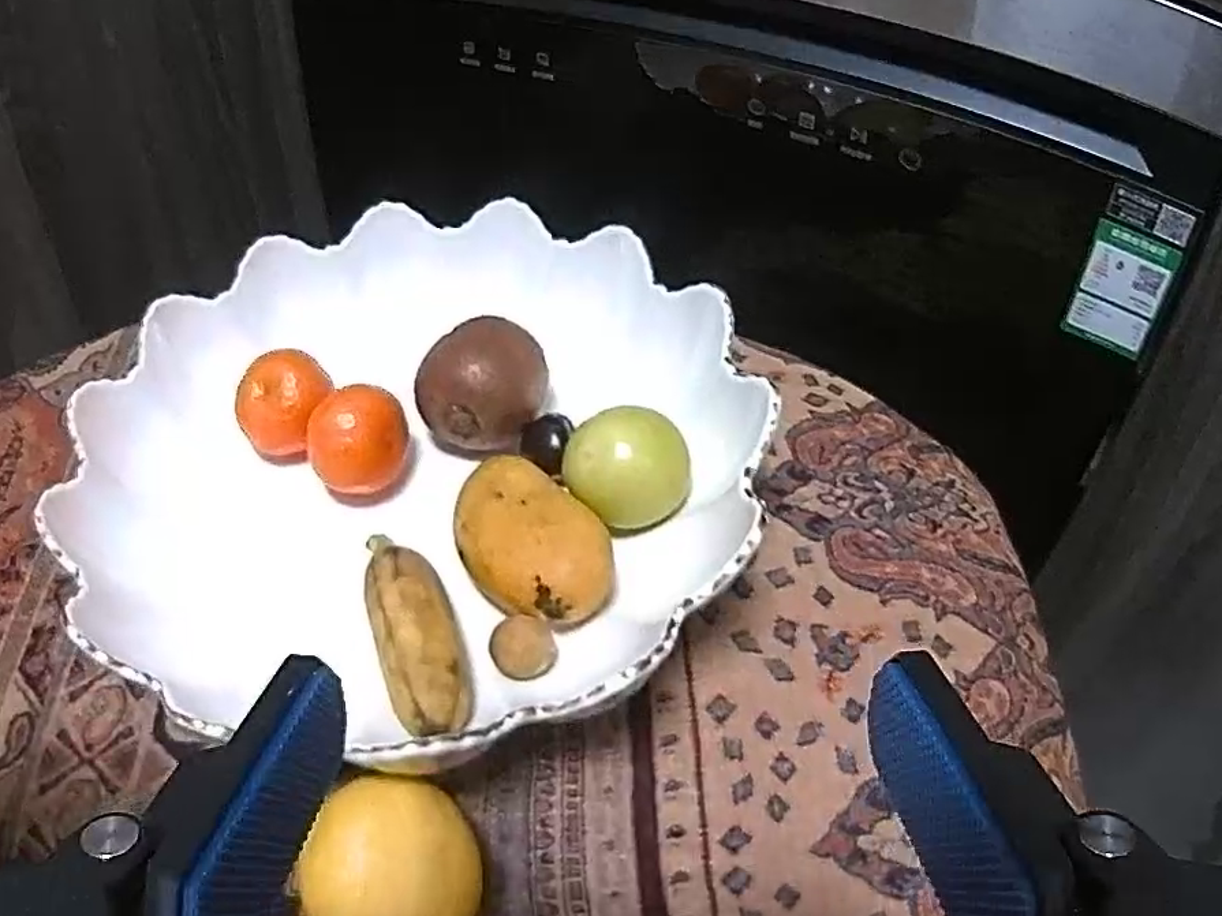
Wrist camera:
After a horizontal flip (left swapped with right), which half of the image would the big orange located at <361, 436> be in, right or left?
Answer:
right
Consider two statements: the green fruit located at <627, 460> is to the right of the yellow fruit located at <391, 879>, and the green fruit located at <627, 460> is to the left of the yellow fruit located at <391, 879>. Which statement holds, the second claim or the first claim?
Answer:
the first claim
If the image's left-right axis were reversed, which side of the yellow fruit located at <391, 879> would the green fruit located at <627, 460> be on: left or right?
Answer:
left
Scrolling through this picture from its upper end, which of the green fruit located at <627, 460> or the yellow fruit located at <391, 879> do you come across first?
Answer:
the green fruit
